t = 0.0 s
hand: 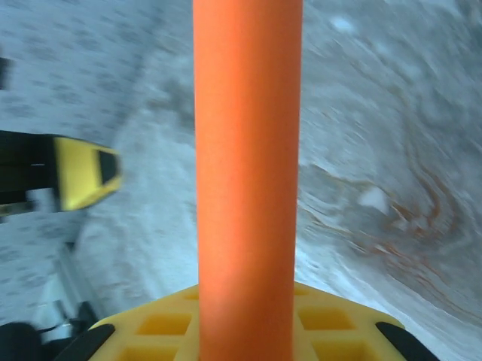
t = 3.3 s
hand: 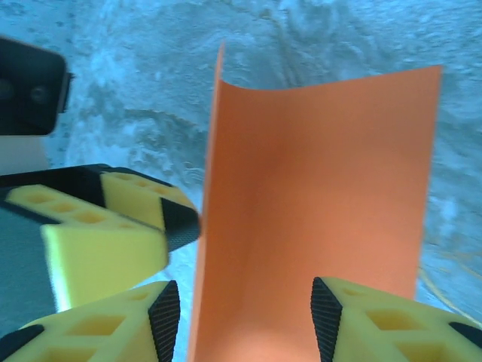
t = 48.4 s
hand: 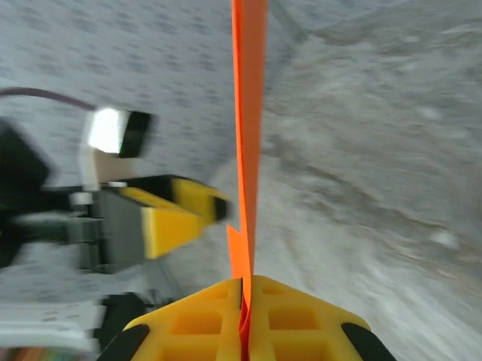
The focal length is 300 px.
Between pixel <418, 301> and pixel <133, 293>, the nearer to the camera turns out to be pixel <418, 301>.
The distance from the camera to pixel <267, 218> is 524 millimeters.
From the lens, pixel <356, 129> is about 473 millimeters away.
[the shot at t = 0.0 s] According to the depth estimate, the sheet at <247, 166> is 50 millimeters from the camera.
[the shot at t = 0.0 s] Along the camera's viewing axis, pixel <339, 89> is 273 millimeters out.
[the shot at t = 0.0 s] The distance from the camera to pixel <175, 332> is 70 millimeters.
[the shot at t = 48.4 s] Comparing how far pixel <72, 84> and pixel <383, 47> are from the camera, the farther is pixel <72, 84>.
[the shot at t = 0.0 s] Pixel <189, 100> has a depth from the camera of 446 millimeters.
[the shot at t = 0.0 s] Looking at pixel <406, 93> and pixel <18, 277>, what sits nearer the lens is pixel <406, 93>.
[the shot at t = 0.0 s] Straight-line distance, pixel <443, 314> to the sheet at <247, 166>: 201 millimeters.
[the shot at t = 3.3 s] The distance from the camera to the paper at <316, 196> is 166 millimeters.
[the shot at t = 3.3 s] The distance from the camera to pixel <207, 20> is 248 millimeters.
